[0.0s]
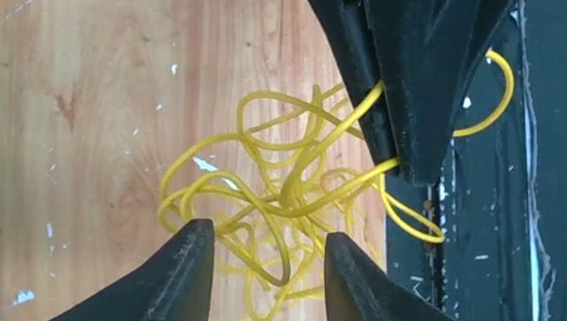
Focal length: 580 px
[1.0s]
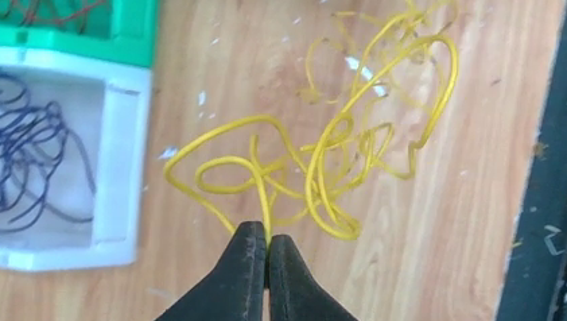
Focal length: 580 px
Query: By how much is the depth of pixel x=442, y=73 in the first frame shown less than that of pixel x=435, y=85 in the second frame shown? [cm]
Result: 24.6cm
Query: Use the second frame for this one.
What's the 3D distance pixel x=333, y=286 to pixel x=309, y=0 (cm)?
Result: 18.4cm
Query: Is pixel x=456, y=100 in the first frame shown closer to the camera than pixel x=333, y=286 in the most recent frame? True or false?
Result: True
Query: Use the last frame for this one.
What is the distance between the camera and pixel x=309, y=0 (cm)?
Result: 37.5cm
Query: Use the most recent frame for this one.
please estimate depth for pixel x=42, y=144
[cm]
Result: 38.7cm
